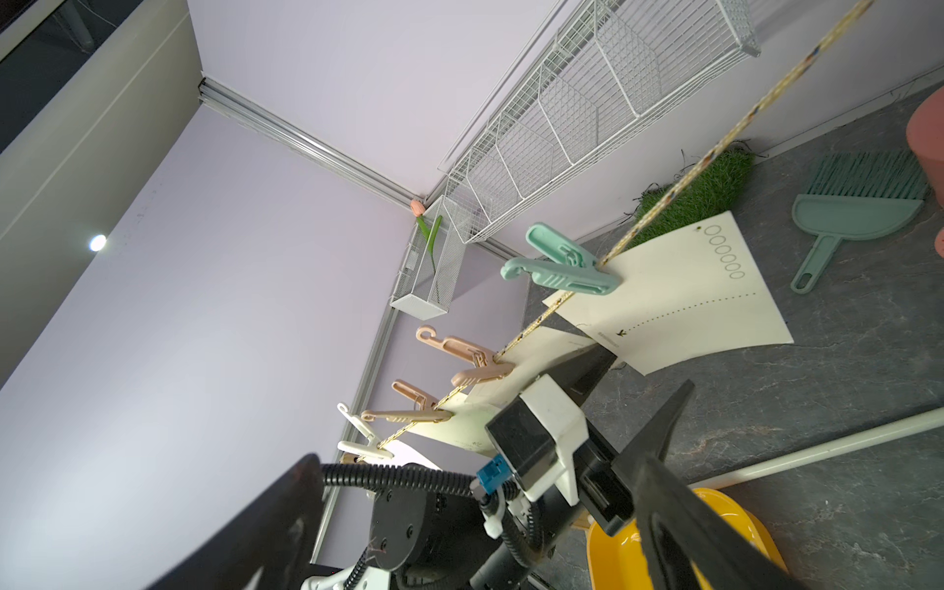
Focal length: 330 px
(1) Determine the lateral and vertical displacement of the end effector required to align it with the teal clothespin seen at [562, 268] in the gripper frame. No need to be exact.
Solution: Right by 4 cm / up by 2 cm
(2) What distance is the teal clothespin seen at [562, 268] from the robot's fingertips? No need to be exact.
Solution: About 10 cm
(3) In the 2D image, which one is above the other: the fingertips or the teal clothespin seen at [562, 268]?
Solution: The teal clothespin seen at [562, 268]
